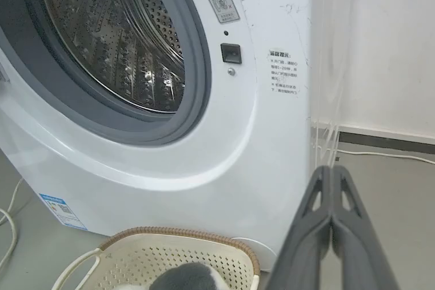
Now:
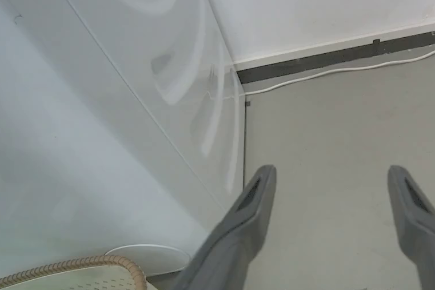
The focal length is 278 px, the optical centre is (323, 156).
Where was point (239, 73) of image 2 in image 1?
[340, 133]
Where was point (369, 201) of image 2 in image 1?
[416, 277]
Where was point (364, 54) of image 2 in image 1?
out of view
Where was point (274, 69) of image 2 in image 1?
[367, 140]
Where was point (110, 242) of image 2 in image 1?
[240, 232]
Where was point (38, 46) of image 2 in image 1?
[305, 131]
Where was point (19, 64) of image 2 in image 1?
[289, 135]
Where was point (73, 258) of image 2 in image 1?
[208, 232]
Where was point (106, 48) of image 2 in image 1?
[317, 129]
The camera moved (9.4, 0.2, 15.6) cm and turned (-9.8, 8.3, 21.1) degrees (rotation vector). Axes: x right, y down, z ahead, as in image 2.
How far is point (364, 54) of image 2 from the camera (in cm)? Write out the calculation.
In image 1: out of view, so can't triangulate
Depth by eye ~ 78.7 cm
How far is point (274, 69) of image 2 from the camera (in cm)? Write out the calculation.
In image 1: (367, 140)
Lens distortion: small
With the camera's turn undone = (367, 140) rotated by (9.8, -8.3, -21.1) degrees = (310, 85)
Disparity in x = 310 - 274 = 36 px
Pixels from centre = 310 - 323 = -13 px
Depth = (focal length * move right - pixels from centre * move ahead) / disparity = (278 * 9.4 - (-13) * 15.6) / 36 = (2613.2 - (-202.8)) / 36 = 2816 / 36 = 78.2 cm
